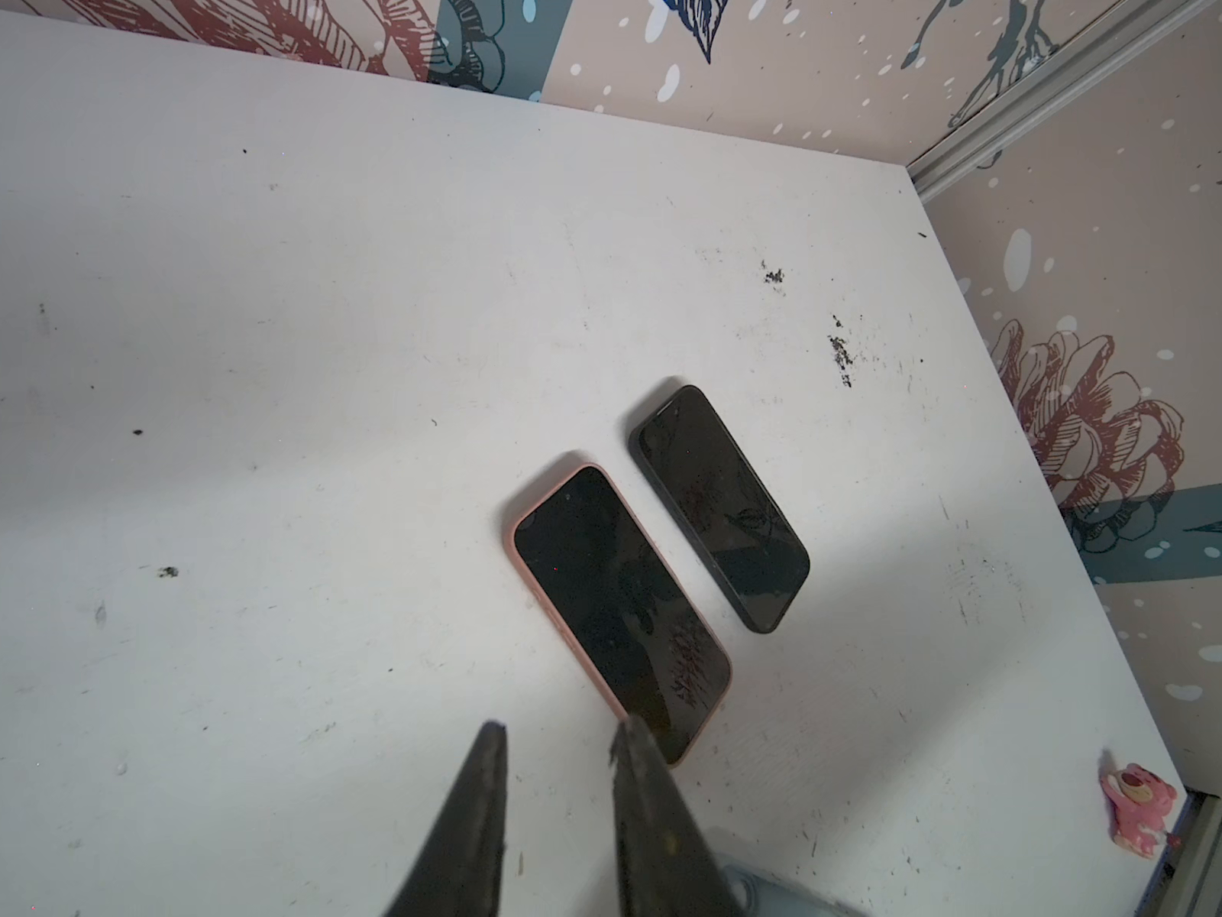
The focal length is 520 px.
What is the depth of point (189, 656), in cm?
20.3
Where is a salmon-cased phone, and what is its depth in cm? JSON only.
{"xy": [619, 612], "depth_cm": 28.0}
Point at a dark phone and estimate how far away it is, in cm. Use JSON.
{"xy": [719, 509], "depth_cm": 33.5}
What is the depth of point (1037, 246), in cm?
59.5
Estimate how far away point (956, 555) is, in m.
0.46
